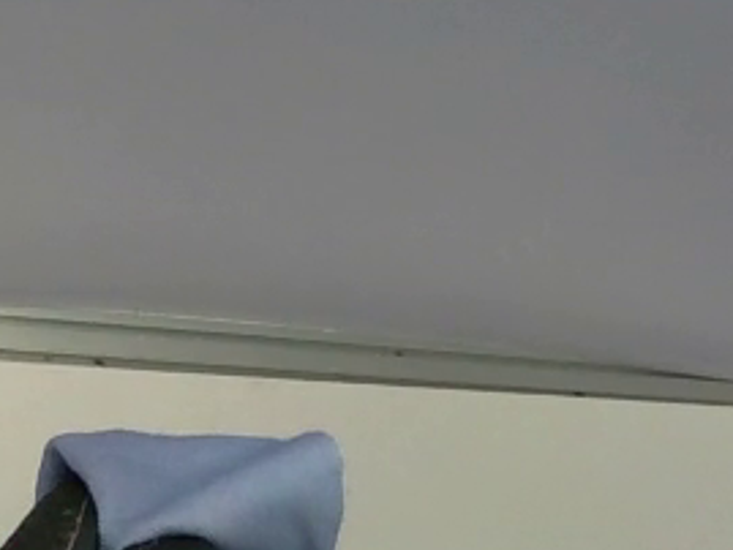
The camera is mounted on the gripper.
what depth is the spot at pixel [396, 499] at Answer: I'd say 74.5 cm.
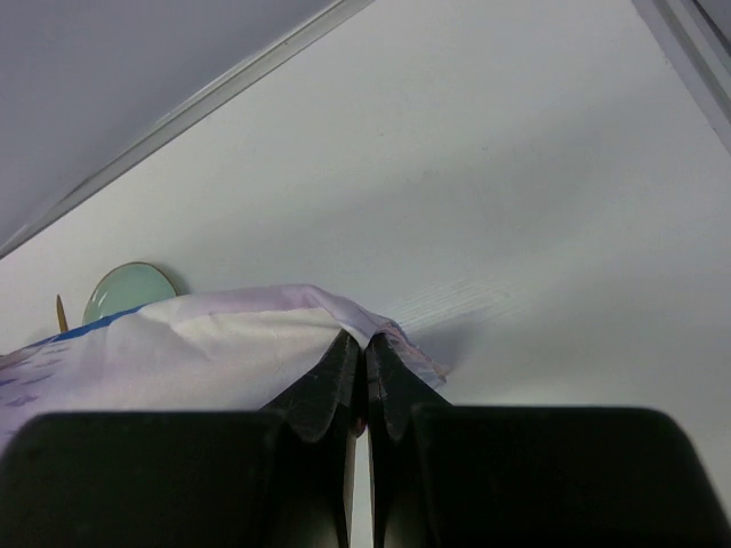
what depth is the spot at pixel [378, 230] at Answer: I'd say 49.9 cm.
